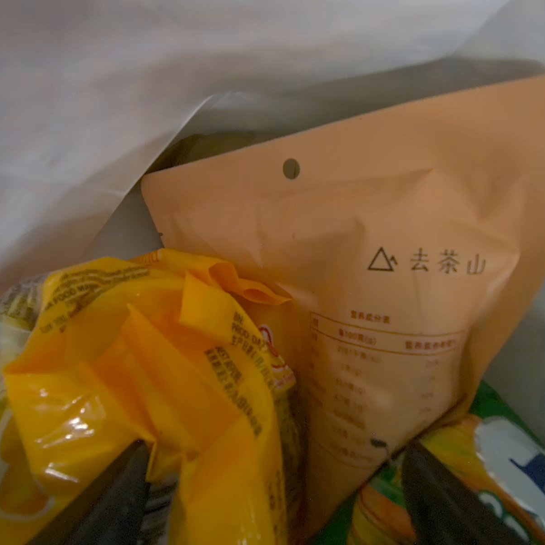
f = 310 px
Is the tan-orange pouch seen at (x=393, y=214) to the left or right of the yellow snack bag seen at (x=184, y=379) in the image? right
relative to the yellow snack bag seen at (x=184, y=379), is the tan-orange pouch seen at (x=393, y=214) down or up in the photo up
